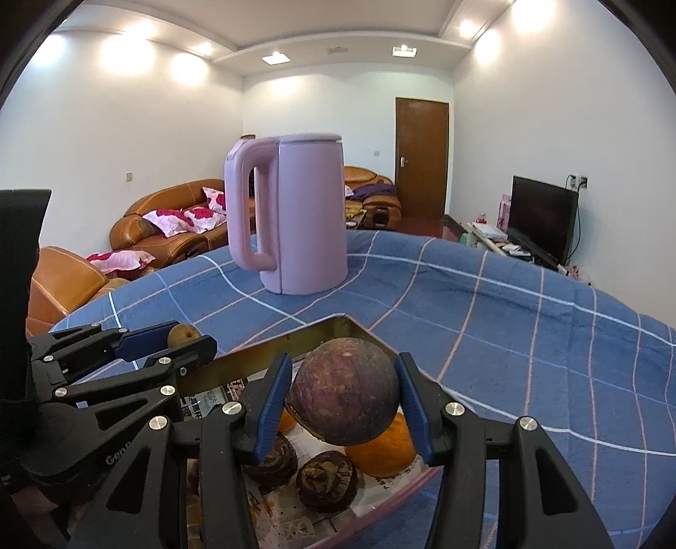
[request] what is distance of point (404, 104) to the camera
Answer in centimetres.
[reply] The camera sees point (404, 104) at a depth of 322.6 centimetres.
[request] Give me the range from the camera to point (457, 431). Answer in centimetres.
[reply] The z-distance from the camera to point (457, 431) is 6.2 centimetres.
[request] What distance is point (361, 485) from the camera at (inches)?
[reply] From the viewpoint of this photo, point (361, 485) is 5.1 inches away.
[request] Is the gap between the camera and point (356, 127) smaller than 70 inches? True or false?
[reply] False.
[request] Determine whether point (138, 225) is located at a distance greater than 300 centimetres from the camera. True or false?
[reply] False.
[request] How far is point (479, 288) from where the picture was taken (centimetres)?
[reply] The range from the camera to point (479, 288) is 29.6 centimetres.
